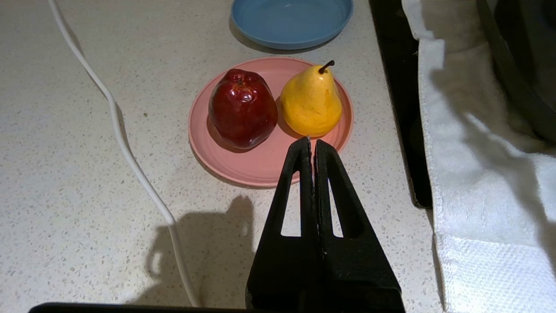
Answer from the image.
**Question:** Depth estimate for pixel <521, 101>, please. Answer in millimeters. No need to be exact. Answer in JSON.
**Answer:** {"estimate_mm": 306}

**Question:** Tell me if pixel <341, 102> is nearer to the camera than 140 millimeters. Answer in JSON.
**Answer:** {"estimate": false}

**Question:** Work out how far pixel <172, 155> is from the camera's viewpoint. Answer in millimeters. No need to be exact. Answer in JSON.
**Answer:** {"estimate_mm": 346}

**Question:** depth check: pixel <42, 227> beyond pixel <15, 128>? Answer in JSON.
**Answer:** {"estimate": false}

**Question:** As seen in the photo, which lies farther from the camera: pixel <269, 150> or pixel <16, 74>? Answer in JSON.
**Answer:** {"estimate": "pixel <16, 74>"}

